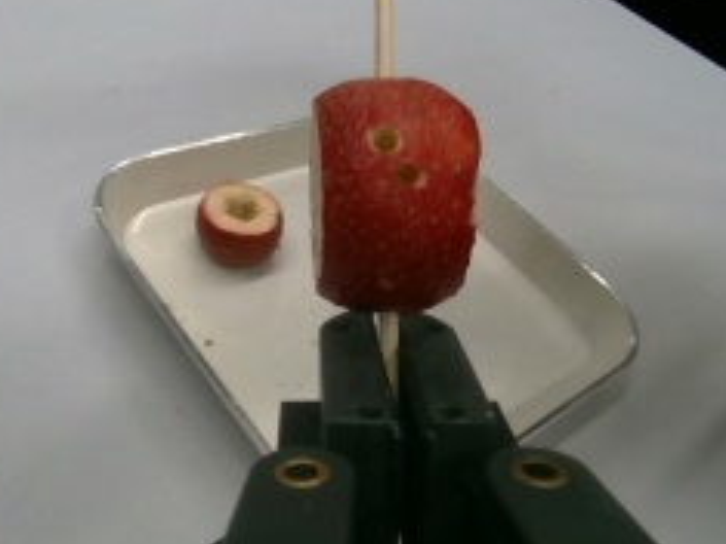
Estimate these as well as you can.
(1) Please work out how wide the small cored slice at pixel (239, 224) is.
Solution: The real width of the small cored slice at pixel (239, 224) is roughly 2.7 centimeters.
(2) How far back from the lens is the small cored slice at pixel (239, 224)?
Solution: The z-distance from the camera to the small cored slice at pixel (239, 224) is 21.8 centimeters.
